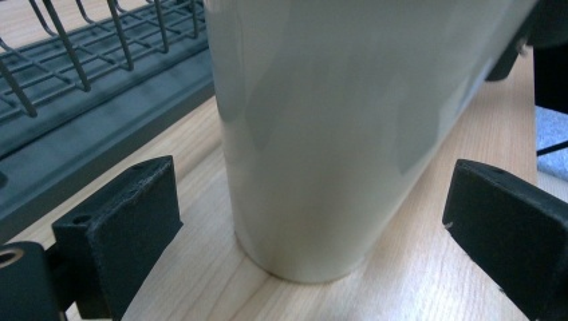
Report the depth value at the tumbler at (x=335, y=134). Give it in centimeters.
7.6 cm

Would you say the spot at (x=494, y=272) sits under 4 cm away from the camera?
no

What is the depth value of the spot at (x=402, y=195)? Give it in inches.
4.2 in

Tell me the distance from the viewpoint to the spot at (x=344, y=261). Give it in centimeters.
12.8 cm

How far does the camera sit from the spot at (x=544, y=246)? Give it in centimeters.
6.1 cm

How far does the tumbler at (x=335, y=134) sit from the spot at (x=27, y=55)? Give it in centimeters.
21.0 cm

